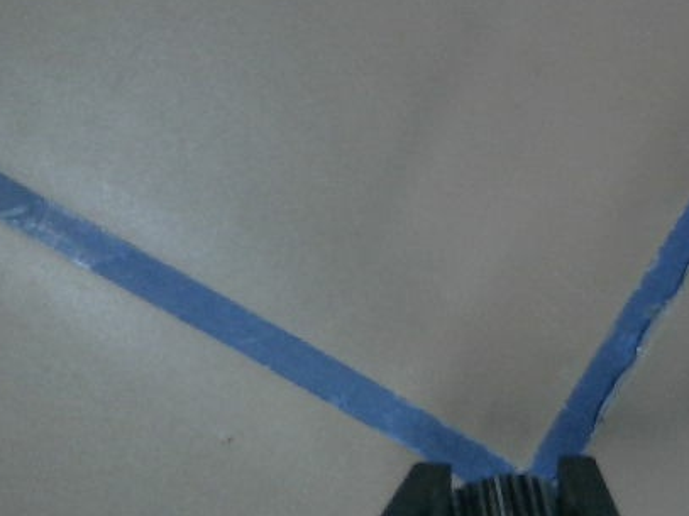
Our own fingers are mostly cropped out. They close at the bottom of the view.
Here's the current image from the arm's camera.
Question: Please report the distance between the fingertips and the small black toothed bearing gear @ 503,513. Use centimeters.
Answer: 2.2 centimeters

